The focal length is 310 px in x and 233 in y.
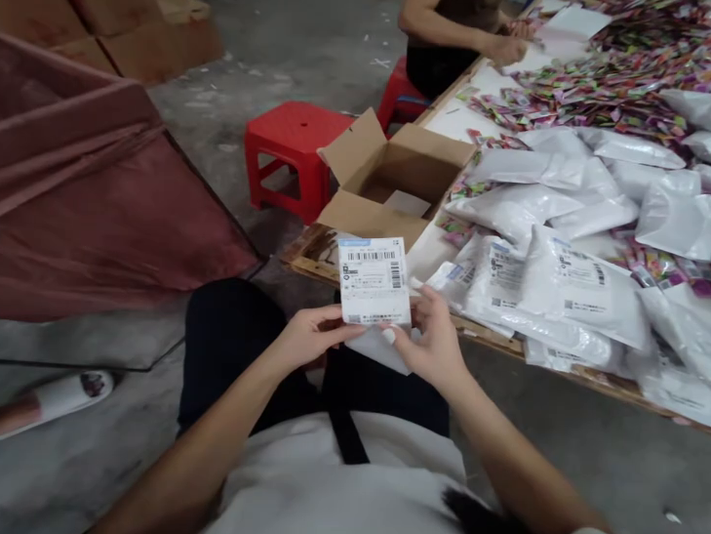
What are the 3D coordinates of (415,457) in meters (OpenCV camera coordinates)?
(0.065, 0.267, 0.340)

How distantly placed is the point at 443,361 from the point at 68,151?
0.605m

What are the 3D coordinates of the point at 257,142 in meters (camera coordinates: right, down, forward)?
(-0.290, -0.493, 0.899)

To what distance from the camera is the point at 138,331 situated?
1056 mm

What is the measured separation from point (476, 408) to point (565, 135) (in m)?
0.748

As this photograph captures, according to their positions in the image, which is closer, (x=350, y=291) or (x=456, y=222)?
(x=350, y=291)

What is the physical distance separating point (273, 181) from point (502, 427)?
4.678 feet

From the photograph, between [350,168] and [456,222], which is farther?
[456,222]

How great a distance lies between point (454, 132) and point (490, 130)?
0.093 metres

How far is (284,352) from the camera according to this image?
0.328 metres

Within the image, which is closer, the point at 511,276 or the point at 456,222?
the point at 511,276

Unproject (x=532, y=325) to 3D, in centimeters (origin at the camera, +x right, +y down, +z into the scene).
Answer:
(23.8, 10.2, 40.9)

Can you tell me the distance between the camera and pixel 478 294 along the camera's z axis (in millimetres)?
398

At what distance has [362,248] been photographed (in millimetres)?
358

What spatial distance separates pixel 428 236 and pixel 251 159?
0.758m

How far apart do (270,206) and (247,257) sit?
0.335 metres

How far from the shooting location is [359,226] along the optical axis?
0.394 metres

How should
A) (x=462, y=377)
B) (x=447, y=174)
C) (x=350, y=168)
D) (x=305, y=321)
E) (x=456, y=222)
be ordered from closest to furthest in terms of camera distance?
1. (x=462, y=377)
2. (x=305, y=321)
3. (x=350, y=168)
4. (x=447, y=174)
5. (x=456, y=222)

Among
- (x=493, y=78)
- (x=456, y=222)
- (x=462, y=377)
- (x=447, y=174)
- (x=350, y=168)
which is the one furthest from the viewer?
(x=493, y=78)

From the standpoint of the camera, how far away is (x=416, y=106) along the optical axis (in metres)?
1.159

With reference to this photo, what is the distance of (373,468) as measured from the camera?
11.17 inches

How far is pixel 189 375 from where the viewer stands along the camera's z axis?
49.8cm

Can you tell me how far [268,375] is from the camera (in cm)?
32.0
